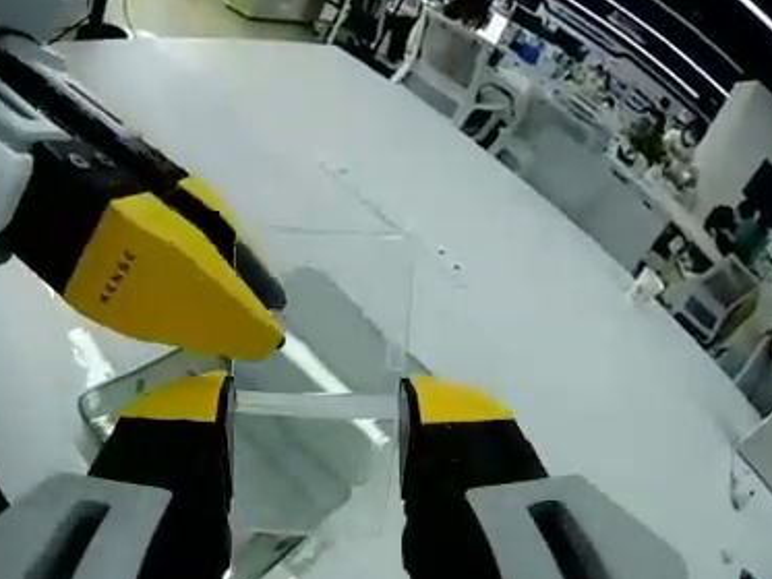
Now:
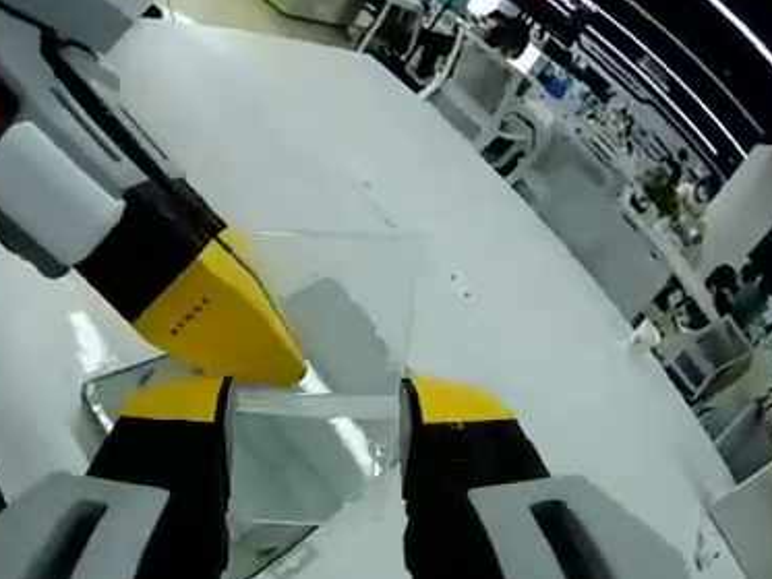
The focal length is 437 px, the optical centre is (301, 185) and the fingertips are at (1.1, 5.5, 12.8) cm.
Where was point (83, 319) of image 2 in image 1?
[82, 337]
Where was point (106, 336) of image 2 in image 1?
[103, 350]
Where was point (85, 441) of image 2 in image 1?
[88, 450]
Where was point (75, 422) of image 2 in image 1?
[79, 437]
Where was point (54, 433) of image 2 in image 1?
[59, 446]
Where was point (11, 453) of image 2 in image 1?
[13, 463]
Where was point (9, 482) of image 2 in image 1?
[13, 491]
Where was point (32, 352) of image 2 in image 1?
[24, 364]
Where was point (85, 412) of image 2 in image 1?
[87, 426]
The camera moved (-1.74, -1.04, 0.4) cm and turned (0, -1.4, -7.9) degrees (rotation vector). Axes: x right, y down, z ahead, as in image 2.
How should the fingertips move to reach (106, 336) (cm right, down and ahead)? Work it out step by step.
Same point in image 1: (103, 350)
Lens distortion: noticeable, but triangulation still works here
Corrected for the turn = (103, 350) rotated by (0, 1.4, 7.9) degrees = (95, 320)
Shift in y = 320 - 336 = -16 px
Pixels from centre = 320 - 185 = 135 px
Depth = (focal length * move down - pixels from centre * move ahead) / shift = (437 * (-1.04) - 135 * 0.4) / (-16) = (-454.48 - 54) / (-16) = -508.48 / (-16) = 31.8 cm
Right of the camera: about -16.1 cm
Down from the camera: about 12.4 cm
From the fingertips = (right, down, depth) - fingertips = (-16.1, 12.4, 31.8) - (1.1, 5.5, 12.8) = (-17.2, 6.9, 19.0) cm
Would the fingertips close on that exact spot? no
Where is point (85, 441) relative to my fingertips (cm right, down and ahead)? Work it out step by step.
Same point in image 1: (88, 450)
Lens distortion: too large to triangulate
Estimated depth: about 24.0 cm
Right of the camera: about -15.2 cm
Down from the camera: about 18.0 cm
From the fingertips = (right, down, depth) - fingertips = (-15.2, 18.0, 24.0) - (1.1, 5.5, 12.8) = (-16.3, 12.5, 11.2) cm
Would the fingertips close on that exact spot? no
